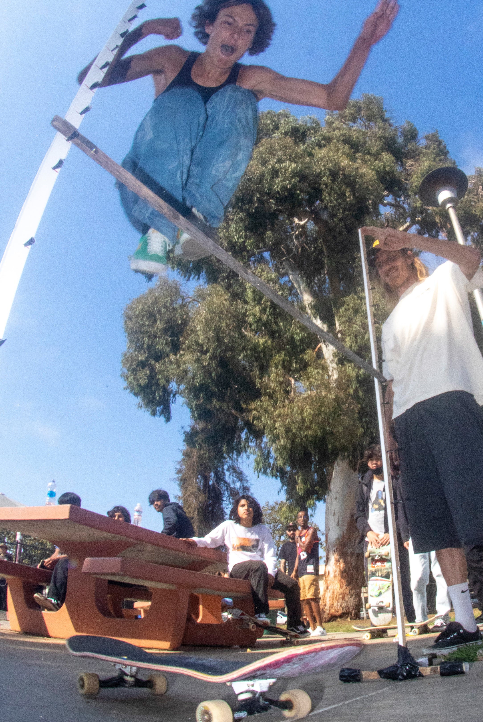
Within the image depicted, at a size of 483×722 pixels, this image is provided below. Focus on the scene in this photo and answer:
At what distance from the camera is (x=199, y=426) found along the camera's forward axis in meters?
9.77

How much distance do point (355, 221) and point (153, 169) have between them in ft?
18.0

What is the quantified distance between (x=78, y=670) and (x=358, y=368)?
22.2 ft

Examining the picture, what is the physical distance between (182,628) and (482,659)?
138 centimetres

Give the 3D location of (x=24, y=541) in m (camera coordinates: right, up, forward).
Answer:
(-2.72, -2.27, 6.96)

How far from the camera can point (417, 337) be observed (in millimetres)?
2204

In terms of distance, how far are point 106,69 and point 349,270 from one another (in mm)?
7663

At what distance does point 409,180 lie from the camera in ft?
30.8

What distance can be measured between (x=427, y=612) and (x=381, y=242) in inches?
140

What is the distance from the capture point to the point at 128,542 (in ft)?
8.45

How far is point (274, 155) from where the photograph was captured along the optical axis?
25.8 feet

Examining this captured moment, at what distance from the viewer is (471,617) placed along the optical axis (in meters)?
2.09

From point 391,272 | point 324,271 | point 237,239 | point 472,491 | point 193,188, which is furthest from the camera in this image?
point 324,271

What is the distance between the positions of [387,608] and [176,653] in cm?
359

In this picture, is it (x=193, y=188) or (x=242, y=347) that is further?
(x=242, y=347)

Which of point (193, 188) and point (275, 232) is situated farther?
point (275, 232)

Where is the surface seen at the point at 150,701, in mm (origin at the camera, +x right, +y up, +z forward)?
(-249, -933, 1509)

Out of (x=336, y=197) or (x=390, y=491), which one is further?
(x=336, y=197)

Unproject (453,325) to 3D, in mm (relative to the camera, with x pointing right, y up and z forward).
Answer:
(816, 135, 2152)

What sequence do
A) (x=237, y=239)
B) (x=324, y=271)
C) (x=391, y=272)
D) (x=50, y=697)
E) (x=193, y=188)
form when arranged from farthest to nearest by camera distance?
(x=324, y=271) > (x=237, y=239) > (x=193, y=188) > (x=391, y=272) > (x=50, y=697)

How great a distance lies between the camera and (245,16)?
326 centimetres

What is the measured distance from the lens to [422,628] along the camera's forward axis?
364cm

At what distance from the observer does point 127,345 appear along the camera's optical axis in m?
6.88
